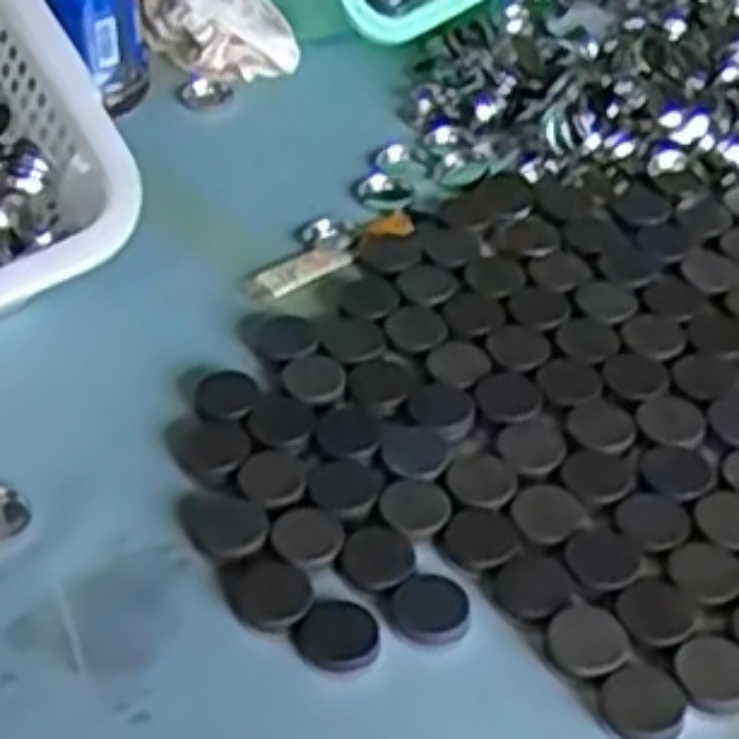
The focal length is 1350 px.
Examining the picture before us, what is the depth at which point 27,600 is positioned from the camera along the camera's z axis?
59.7 centimetres

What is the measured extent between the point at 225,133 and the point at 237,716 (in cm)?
44.9

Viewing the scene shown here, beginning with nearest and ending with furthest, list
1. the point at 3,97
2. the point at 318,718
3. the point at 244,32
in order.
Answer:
the point at 318,718 < the point at 3,97 < the point at 244,32

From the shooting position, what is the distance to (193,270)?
0.764m

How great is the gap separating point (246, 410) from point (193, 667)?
14.9 centimetres

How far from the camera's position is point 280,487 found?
0.637 meters

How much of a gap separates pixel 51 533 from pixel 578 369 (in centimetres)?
27.9

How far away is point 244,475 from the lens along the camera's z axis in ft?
2.109

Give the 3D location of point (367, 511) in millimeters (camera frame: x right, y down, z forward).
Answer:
(-1, 66, 630)

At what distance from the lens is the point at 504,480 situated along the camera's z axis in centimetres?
64.5

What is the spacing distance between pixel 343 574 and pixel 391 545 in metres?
0.027

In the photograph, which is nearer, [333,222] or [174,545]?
[174,545]

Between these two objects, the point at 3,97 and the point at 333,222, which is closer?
the point at 3,97

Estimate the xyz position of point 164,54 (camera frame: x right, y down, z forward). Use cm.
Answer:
(-14.6, -22.5, 95.3)

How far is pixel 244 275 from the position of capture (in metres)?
0.768

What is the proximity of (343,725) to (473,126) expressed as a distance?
0.445 m

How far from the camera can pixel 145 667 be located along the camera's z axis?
57.5 cm

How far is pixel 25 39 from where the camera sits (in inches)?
27.66

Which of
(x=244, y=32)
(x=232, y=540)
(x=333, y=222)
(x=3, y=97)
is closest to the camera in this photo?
(x=232, y=540)

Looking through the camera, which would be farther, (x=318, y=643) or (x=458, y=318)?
(x=458, y=318)

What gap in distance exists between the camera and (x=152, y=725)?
552 millimetres

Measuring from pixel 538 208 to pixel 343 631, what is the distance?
1.085ft

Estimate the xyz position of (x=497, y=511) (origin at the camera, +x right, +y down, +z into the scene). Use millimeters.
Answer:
(58, 66, 631)
